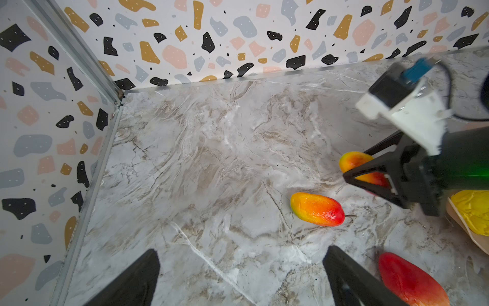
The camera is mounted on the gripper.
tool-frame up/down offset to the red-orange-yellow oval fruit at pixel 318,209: 92 millimeters down
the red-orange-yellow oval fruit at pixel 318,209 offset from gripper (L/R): 120 millimeters right
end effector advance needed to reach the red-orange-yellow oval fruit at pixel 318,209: 139 millimeters
